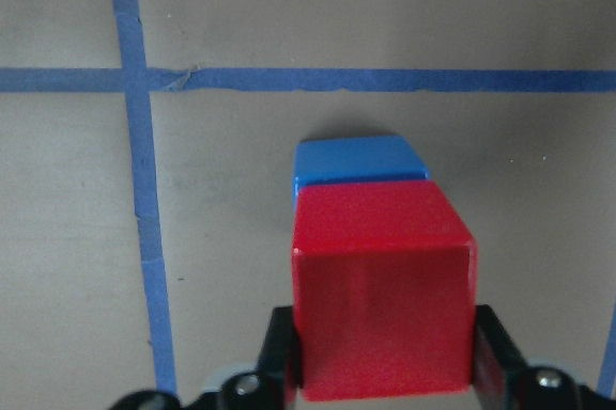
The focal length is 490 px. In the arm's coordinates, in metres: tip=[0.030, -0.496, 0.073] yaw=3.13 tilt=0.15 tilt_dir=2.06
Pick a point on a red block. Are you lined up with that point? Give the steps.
Red block: at (380, 303)
Where the gripper would land: (382, 335)
Offset right in the image ≈ -0.003 m
Offset up in the image ≈ 0.025 m
Image right, in the arm's axes = (cos(yaw), sin(yaw)) = (cos(3.13), sin(3.13)) = (-1.000, 0.012)
Image up, in the arm's axes = (-sin(yaw), cos(yaw)) = (-0.012, -1.000)
Move = offset right × image right + offset up × image up = -0.003 × (-1.000, 0.012) + 0.025 × (-0.012, -1.000) = (0.003, -0.025) m
Goal = tip + move = (0.030, -0.496) + (0.003, -0.025) = (0.033, -0.521) m
Distance to move = √(0.003² + (-0.025)²) = 0.025 m
Lined up (within 0.02 m)? 0.025 ≥ 0.02, so no
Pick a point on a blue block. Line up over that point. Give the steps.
Blue block: at (358, 162)
Where the gripper would land: (382, 335)
Offset right in the image ≈ -0.003 m
Offset up in the image ≈ 0.048 m
Image right, in the arm's axes = (cos(yaw), sin(yaw)) = (cos(3.13), sin(3.13)) = (-1.000, 0.012)
Image up, in the arm's axes = (-sin(yaw), cos(yaw)) = (-0.012, -1.000)
Move = offset right × image right + offset up × image up = -0.003 × (-1.000, 0.012) + 0.048 × (-0.012, -1.000) = (0.002, -0.048) m
Goal = tip + move = (0.030, -0.496) + (0.002, -0.048) = (0.032, -0.544) m
Distance to move = √(0.002² + (-0.048)²) = 0.048 m
Lined up before the move (within 0.02 m)? 0.048 ≥ 0.02, so no
